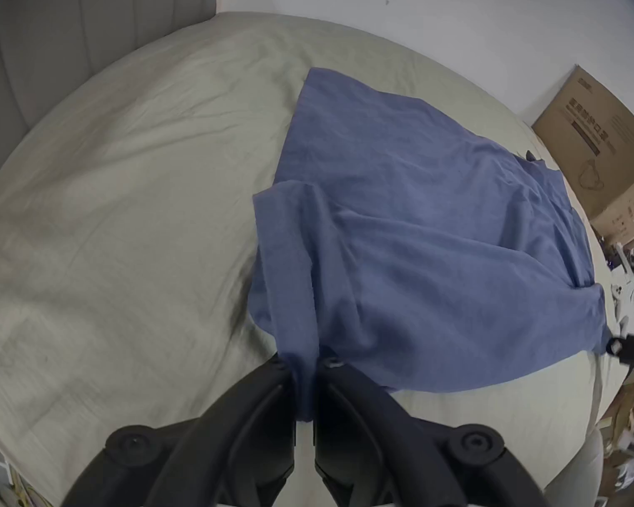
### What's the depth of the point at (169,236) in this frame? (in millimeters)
About 126 mm from the camera.

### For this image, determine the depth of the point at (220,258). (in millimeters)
The camera is 129 mm from the point at (220,258).

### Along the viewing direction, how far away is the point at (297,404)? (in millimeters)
The depth is 89 mm.

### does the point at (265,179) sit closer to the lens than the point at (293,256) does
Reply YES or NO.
NO.

